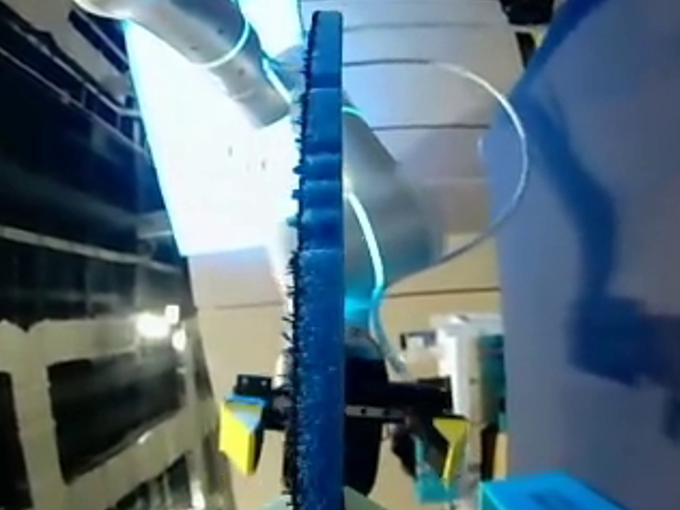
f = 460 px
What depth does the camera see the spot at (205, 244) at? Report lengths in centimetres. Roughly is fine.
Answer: It's about 188 centimetres away.
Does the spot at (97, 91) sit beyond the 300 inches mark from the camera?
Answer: Nope.
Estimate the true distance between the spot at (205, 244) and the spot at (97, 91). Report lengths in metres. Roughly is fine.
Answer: 4.49 metres
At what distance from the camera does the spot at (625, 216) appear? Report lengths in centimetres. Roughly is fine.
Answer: Approximately 44 centimetres.
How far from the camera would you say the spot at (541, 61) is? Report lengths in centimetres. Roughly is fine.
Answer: That's 61 centimetres.
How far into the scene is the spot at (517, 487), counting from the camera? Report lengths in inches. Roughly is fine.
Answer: The depth is 21 inches.
